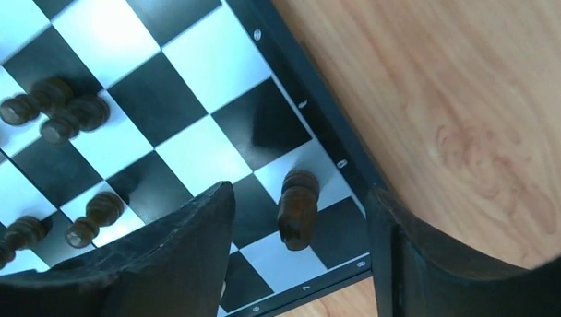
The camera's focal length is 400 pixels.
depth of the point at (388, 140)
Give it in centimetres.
About 17.9 centimetres.
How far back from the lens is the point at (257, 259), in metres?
Around 0.199 metres.
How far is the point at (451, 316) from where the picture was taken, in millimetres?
The camera is 55 millimetres from the point at (451, 316).
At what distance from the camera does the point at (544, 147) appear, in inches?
Around 6.6 inches.
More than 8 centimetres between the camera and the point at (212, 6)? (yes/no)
yes
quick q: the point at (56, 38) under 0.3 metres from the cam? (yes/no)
yes
